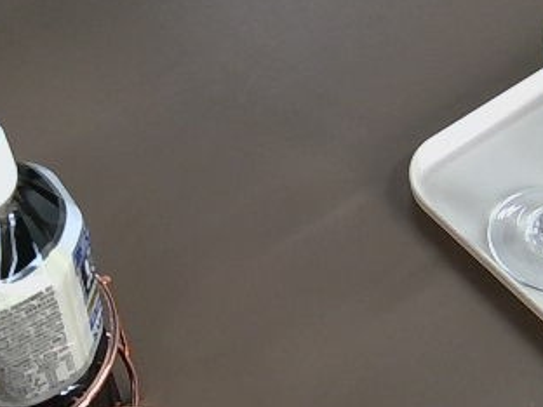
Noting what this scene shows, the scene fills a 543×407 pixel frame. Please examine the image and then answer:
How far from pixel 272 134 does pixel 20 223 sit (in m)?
0.28

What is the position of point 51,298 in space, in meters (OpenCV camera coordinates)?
(-0.067, 0.029, 0.242)

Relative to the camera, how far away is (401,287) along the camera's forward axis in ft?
1.41

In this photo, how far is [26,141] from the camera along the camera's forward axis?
0.50 meters

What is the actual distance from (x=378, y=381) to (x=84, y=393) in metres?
0.17

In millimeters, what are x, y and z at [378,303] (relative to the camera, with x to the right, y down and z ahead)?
(56, 53, 425)

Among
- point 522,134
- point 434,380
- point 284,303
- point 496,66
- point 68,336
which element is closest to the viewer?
point 68,336

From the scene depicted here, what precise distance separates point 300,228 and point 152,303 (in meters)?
0.09

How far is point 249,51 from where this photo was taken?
542mm

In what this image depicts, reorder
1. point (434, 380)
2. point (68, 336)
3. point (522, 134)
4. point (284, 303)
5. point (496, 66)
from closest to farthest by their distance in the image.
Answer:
point (68, 336) → point (434, 380) → point (284, 303) → point (522, 134) → point (496, 66)

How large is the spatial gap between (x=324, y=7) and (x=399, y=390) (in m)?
0.28

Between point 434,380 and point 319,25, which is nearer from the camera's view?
point 434,380

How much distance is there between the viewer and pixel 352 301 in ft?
1.40

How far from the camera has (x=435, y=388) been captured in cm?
39.5

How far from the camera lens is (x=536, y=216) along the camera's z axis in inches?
17.63

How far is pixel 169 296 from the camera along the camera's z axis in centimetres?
43.1

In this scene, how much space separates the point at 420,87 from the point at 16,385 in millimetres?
334

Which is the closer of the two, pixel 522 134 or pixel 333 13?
pixel 522 134

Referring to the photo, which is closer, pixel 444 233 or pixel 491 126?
pixel 444 233

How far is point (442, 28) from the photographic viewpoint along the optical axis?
1.797ft

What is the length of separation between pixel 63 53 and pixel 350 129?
0.20 meters

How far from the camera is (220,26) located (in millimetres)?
558

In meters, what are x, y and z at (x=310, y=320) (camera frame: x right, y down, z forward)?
(0.020, 0.062, 0.419)
